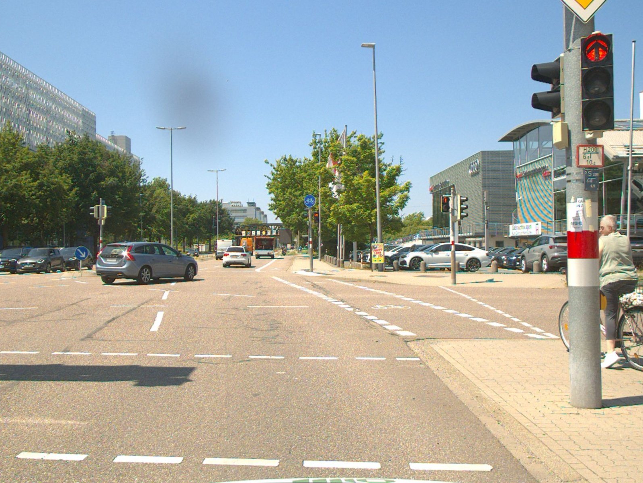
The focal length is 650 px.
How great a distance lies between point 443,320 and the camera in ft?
40.2

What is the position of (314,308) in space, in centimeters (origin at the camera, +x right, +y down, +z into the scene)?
(-15, 141, 1436)

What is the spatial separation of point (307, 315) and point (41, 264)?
28.5 metres

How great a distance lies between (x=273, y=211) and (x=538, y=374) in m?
61.2

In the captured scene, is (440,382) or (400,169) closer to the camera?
(440,382)

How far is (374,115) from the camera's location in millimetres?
30268

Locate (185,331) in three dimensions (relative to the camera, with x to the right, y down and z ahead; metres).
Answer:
(-2.24, 1.41, 10.65)

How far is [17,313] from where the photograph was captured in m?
13.5

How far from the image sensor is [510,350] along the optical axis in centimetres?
903

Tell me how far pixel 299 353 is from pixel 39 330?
478cm

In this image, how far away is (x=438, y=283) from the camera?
23.5 metres

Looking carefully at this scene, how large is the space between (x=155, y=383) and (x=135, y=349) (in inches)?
90.7

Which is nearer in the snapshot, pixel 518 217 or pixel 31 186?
pixel 31 186

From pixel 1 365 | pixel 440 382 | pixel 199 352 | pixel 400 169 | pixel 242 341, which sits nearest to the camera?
pixel 440 382

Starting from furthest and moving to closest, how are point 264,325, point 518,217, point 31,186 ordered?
1. point 518,217
2. point 31,186
3. point 264,325

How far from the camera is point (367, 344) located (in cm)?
945

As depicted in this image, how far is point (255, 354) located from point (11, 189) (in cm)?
6025

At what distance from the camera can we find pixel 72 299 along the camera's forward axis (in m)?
16.8

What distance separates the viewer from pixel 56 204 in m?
65.2

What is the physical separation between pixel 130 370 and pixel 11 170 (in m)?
61.0

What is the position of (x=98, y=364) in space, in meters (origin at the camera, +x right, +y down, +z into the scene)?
(-2.70, 1.41, 7.79)

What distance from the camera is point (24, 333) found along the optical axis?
408 inches

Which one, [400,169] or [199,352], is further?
[400,169]
